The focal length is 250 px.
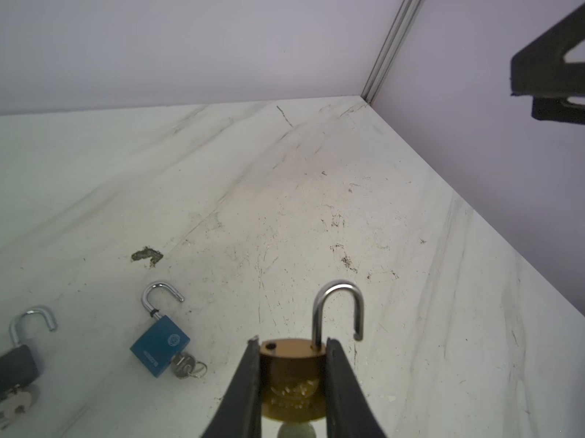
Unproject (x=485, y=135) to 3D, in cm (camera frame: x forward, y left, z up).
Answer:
(51.5, -40.8, 16.5)

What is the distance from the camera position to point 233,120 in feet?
1.55

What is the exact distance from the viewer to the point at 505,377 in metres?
0.31

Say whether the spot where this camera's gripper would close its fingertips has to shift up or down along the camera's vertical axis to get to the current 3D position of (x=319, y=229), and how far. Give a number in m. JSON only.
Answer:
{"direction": "up", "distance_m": 0.036}

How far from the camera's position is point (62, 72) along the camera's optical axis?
0.36 meters

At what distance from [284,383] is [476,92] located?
2.141 feet

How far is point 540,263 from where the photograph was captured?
48.9 cm

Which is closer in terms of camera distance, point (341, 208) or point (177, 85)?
point (341, 208)

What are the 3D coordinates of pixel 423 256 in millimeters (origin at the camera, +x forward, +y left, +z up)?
(397, -212, -56)

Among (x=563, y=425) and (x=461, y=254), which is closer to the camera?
(x=563, y=425)

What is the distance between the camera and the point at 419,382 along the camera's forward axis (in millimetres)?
283

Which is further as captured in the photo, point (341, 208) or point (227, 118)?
point (227, 118)

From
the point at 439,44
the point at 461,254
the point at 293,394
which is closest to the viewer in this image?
the point at 293,394

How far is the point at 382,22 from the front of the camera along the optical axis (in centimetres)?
58.0

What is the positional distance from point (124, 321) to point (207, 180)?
19.9 cm

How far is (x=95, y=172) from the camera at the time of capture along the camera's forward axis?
33.3 centimetres

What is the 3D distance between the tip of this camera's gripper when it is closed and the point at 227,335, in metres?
0.19

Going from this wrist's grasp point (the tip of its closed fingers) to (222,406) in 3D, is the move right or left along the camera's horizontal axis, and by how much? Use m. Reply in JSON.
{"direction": "left", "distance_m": 0.017}

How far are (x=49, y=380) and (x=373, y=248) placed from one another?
1.241ft

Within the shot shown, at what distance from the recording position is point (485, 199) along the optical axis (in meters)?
0.54

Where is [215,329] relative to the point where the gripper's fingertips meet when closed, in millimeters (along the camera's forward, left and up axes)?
(167, 81, -59)

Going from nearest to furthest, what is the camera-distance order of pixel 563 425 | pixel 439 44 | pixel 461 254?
pixel 563 425 < pixel 461 254 < pixel 439 44

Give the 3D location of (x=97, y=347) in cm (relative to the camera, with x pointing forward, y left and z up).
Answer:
(23.0, 17.8, -11.0)

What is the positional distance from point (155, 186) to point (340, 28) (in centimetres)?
49.4

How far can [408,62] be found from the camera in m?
0.60

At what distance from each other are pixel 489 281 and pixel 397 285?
18.1cm

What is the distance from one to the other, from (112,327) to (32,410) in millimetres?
68
